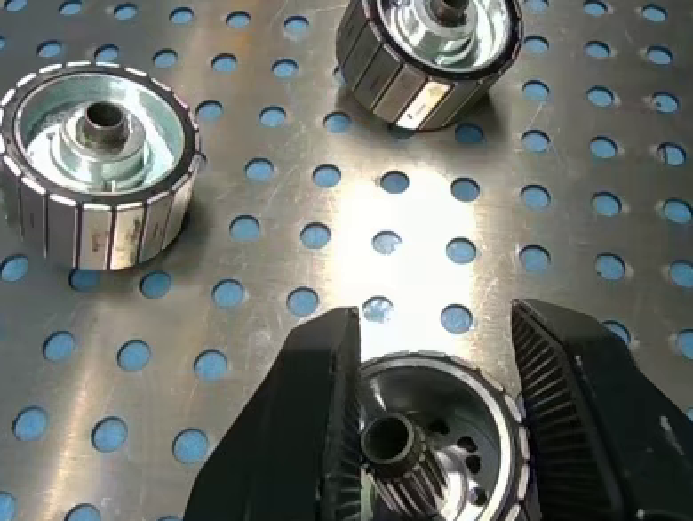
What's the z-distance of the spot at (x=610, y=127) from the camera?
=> 16.7cm
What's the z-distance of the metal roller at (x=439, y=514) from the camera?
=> 10.8cm
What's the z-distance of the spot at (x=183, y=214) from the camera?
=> 15.4cm
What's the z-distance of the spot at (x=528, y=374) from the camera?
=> 10.1cm
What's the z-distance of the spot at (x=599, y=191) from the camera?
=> 15.8cm
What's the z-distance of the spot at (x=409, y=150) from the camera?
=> 16.2cm
